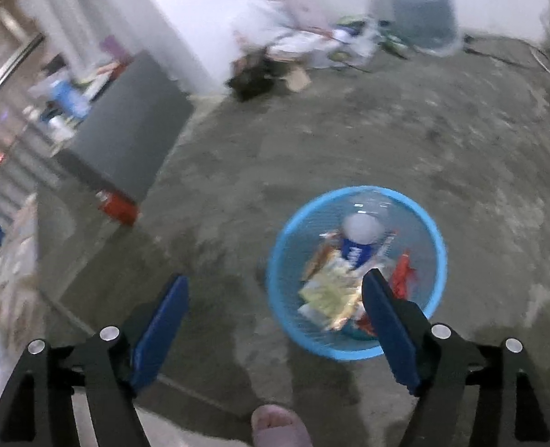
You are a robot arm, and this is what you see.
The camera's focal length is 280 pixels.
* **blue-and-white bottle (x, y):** x=359, y=242
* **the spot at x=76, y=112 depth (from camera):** 0.764 m
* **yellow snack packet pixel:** x=329, y=290
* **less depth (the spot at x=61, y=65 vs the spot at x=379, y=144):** the spot at x=379, y=144
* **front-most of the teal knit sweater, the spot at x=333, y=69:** not found
